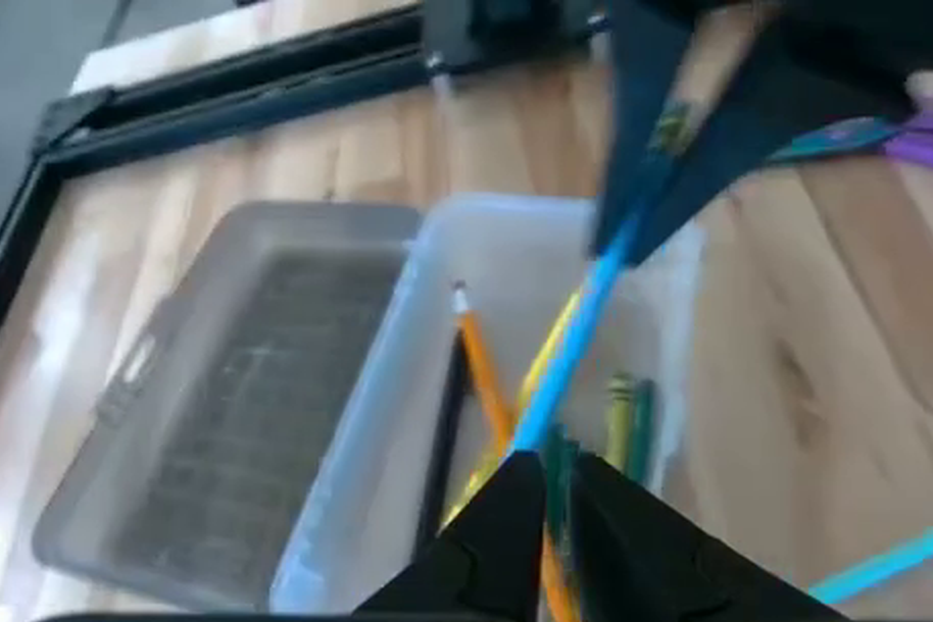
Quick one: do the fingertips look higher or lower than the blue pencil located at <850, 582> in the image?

Higher

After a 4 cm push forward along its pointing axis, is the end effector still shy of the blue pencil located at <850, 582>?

Yes

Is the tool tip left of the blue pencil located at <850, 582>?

Yes

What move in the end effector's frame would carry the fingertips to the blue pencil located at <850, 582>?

11.5 cm to the right, 9.5 cm down, 10.1 cm forward

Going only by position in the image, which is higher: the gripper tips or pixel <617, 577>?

The gripper tips

